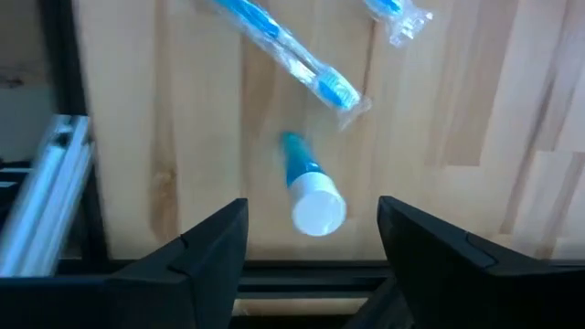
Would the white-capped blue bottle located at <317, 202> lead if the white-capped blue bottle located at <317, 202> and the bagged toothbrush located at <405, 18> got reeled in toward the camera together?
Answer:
yes
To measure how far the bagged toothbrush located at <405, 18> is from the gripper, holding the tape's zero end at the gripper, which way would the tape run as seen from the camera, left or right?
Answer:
right
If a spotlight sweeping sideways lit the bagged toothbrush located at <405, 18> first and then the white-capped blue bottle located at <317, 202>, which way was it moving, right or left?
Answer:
left
